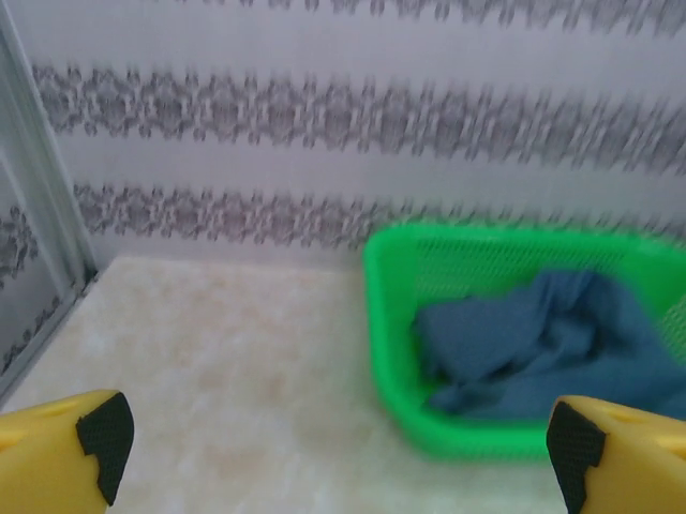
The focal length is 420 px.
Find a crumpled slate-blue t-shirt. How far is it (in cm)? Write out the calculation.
Pixel: (547, 343)
Endpoints: (419, 345), (667, 343)
Size in pixels = √((667 − 419)² + (345 − 343)²) = 248 px
Physical size ≈ 23.5 cm
Depth = focal length × physical size ÷ size in pixels = 420 × 23.5 ÷ 248 = 39.8 cm
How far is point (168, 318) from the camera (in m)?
0.476
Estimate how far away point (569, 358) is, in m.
0.396
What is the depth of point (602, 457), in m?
0.077
